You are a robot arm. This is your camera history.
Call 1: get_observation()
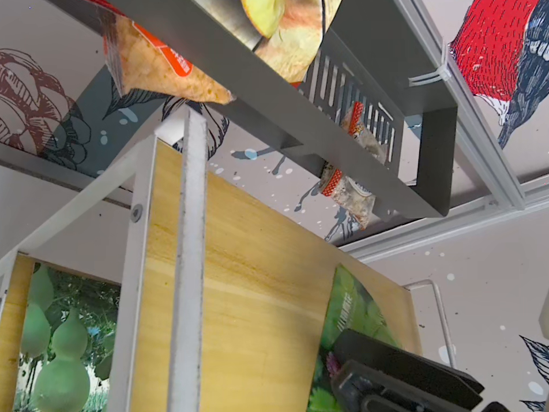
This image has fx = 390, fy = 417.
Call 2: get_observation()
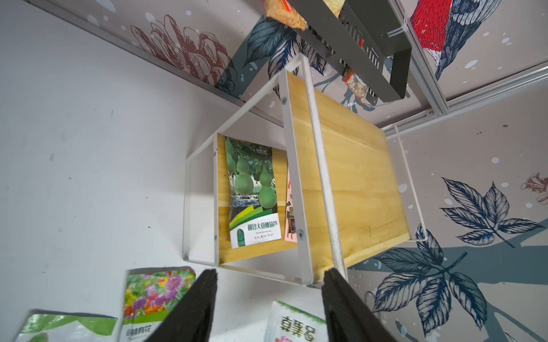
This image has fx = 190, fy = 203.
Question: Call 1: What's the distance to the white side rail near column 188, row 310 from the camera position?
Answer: 12.4 centimetres

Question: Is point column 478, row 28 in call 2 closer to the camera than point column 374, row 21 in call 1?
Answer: no

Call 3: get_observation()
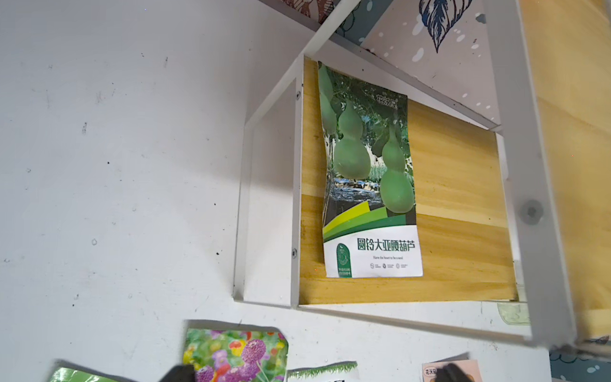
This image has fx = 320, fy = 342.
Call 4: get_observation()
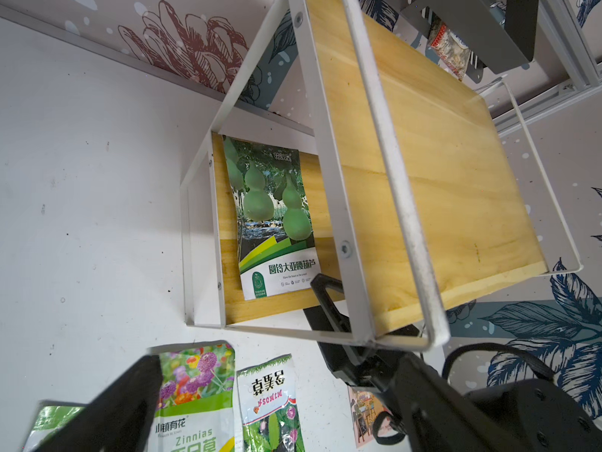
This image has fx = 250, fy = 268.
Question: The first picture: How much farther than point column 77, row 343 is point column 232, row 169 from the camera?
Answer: 36.9 centimetres

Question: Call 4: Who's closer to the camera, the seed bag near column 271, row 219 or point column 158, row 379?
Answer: point column 158, row 379

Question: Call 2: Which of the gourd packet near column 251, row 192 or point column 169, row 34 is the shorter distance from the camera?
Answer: the gourd packet near column 251, row 192

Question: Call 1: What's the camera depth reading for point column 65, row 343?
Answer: 26.6 centimetres

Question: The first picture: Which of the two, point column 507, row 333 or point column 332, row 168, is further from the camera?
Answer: point column 507, row 333

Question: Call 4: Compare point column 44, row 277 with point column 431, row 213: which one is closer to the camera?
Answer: point column 431, row 213

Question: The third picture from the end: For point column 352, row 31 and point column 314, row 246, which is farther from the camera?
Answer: point column 352, row 31

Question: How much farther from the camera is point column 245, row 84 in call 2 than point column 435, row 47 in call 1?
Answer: 22.5 centimetres

